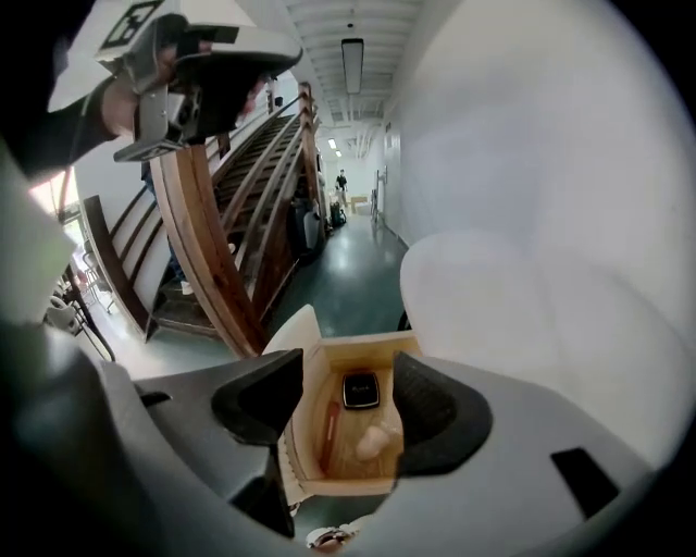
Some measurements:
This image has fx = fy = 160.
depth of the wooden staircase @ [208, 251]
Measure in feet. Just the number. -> 1.7
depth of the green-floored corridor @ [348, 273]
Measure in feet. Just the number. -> 6.0
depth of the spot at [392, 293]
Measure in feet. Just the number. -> 5.0
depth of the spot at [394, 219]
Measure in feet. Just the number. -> 8.6
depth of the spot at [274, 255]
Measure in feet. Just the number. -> 4.5
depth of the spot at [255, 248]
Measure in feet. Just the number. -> 4.0
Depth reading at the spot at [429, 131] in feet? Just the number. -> 3.5
